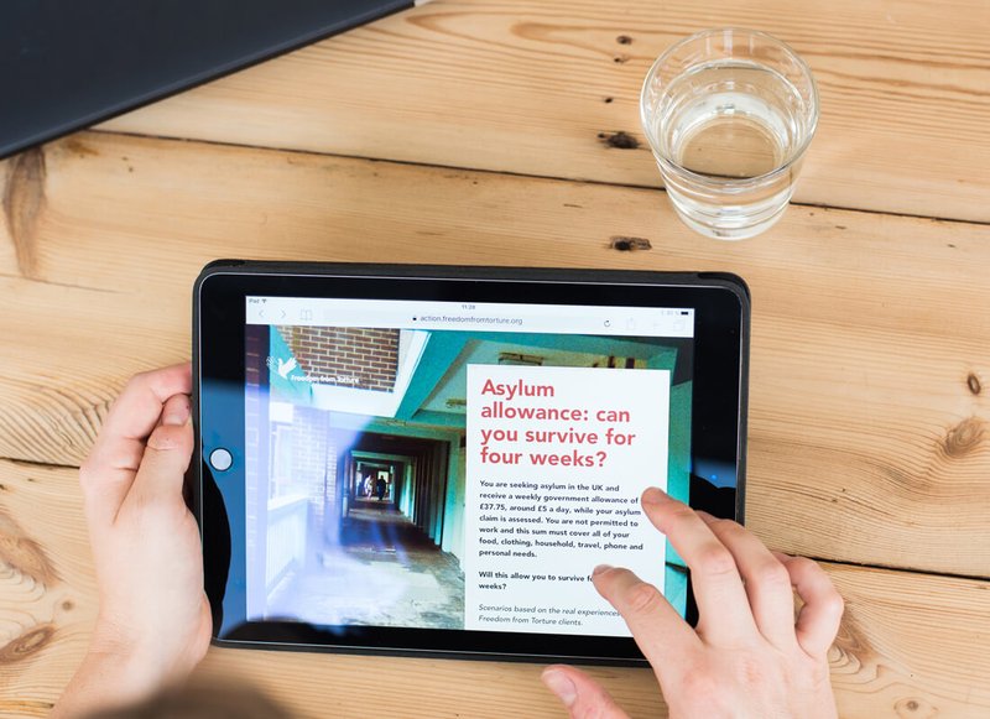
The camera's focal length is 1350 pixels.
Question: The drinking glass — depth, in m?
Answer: 0.621

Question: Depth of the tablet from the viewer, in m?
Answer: 0.584

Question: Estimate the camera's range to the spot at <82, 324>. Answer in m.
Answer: 0.642

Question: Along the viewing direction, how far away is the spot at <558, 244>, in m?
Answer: 0.628

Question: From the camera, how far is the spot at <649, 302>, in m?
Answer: 0.573

